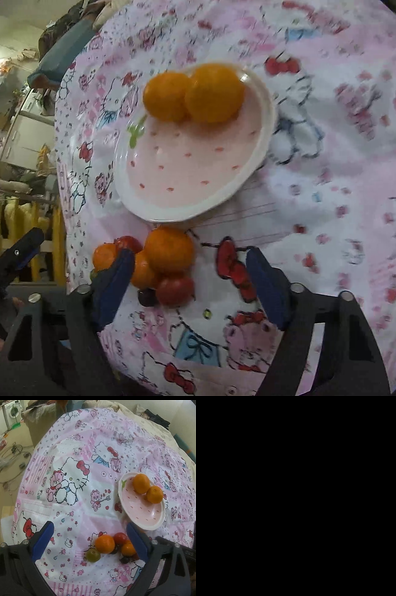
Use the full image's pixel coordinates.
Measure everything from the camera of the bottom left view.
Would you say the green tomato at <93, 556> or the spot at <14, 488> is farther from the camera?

The spot at <14, 488>

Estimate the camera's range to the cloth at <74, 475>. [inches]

8.9in

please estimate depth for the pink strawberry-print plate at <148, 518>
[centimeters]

25.5cm

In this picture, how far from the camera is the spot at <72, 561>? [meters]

0.152m

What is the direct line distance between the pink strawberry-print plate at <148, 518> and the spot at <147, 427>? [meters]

1.073m

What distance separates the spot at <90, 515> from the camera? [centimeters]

21.0cm

